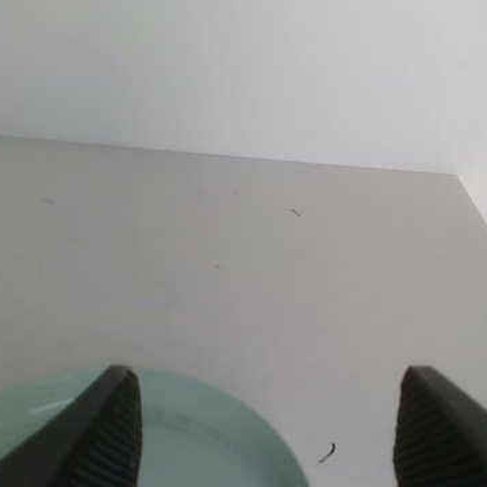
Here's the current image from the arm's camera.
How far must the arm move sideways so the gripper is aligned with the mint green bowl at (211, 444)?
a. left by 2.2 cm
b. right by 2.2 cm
a.
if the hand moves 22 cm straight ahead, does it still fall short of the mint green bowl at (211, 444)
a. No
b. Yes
a.
